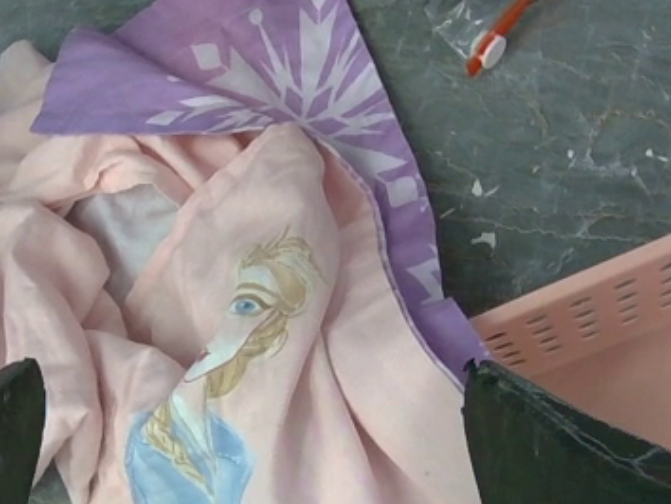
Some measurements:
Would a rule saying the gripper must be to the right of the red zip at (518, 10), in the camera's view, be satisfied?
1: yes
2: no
2
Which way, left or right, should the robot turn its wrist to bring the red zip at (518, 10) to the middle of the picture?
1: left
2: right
2
